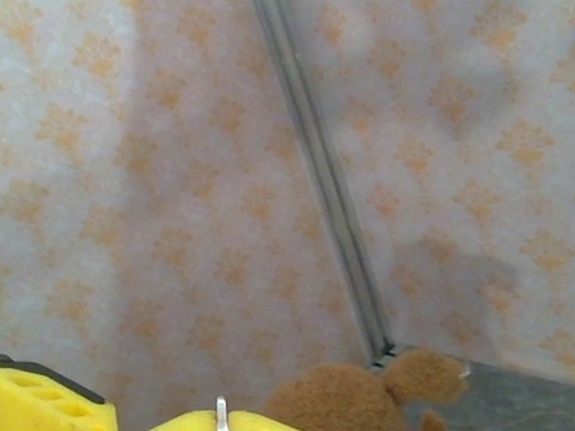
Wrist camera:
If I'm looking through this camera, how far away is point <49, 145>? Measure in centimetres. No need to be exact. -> 62
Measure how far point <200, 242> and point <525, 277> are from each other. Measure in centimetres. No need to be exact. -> 39
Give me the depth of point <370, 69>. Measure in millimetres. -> 736
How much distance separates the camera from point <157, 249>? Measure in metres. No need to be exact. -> 0.70
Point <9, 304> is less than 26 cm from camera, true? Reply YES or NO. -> NO.
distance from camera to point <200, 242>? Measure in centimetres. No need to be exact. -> 74
